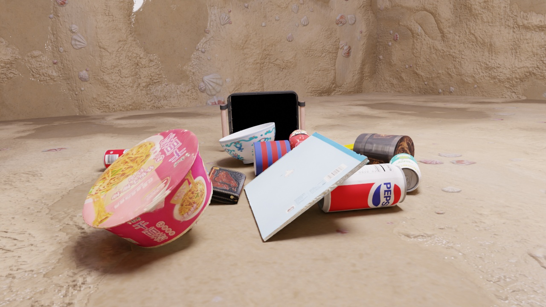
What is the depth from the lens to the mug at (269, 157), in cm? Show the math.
Opposite edges: (254, 149), (291, 149)
True size parallel to the image plane ~ 8.3 cm
Size in the image = 291 - 254 = 37 px
Focal length ~ 390 px
Depth = focal length * true size / size in the image = 390 * 8.3 / 37 = 87.5 cm
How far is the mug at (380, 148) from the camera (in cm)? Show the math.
Opposite edges: (353, 148), (414, 148)
True size parallel to the image plane ~ 13.8 cm
Size in the image = 414 - 353 = 61 px
Depth = focal length * true size / size in the image = 390 * 13.8 / 61 = 88.2 cm
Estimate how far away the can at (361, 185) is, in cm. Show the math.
Opposite edges: (317, 202), (406, 194)
True size parallel to the image plane ~ 14.3 cm
Size in the image = sqrt((406 - 317)**2 + (202 - 194)**2) = 89 px
Depth = focal length * true size / size in the image = 390 * 14.3 / 89 = 62.7 cm
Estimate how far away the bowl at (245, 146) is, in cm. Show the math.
Opposite edges: (221, 145), (275, 126)
True size parallel to the image plane ~ 14.3 cm
Size in the image = sqrt((275 - 221)**2 + (145 - 126)**2) = 57 px
Depth = focal length * true size / size in the image = 390 * 14.3 / 57 = 97.8 cm
